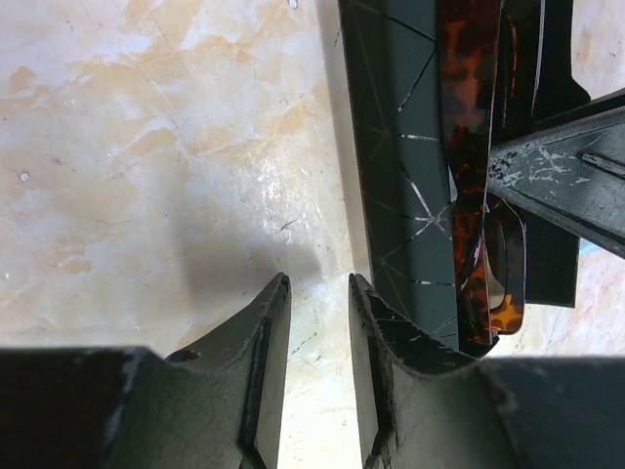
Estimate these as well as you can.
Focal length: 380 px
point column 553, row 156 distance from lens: 0.13m
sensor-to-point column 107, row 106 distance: 0.11m
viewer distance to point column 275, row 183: 0.14m
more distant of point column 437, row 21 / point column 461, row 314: point column 461, row 314
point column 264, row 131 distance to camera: 0.14m
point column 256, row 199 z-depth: 0.14m
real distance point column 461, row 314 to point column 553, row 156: 0.07m
